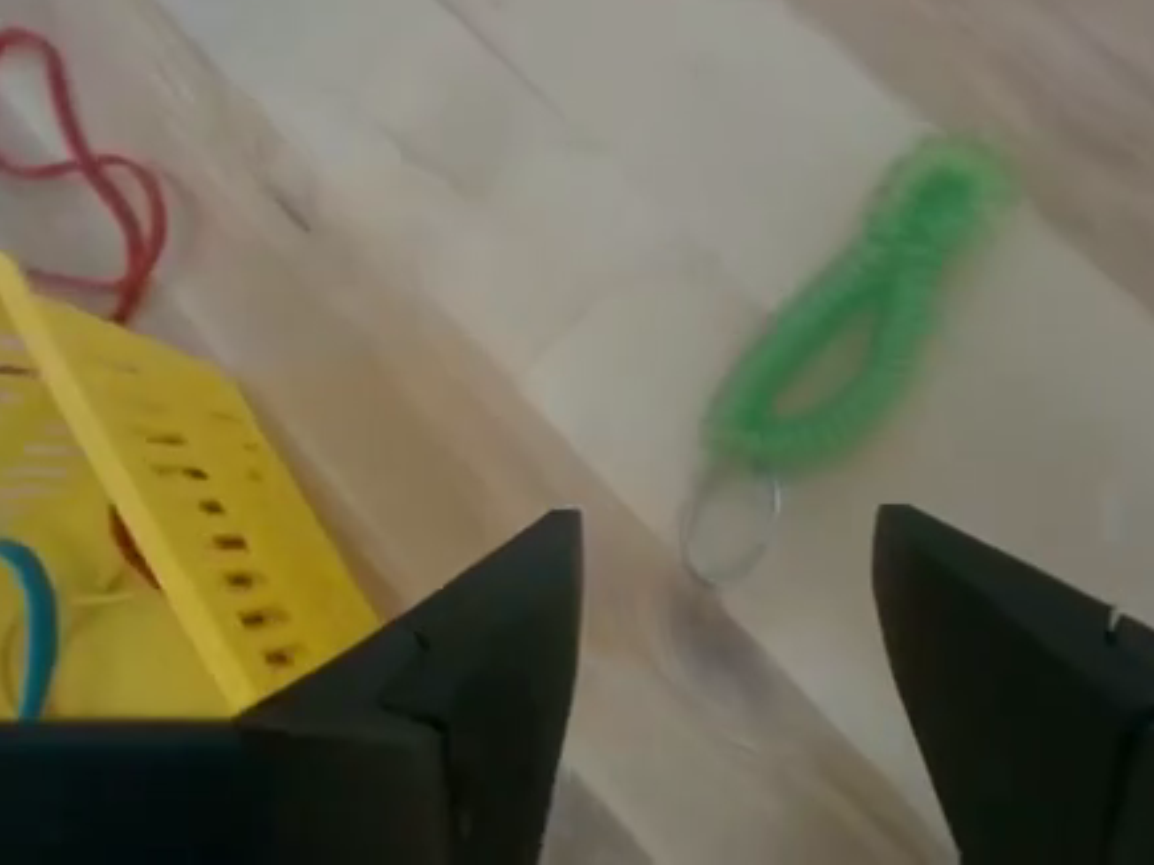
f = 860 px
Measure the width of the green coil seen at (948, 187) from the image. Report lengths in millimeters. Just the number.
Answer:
23
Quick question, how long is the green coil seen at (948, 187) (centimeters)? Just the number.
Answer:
7.0
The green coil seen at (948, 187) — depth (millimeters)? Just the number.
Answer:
151
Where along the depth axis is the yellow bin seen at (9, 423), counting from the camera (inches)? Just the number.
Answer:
6.4
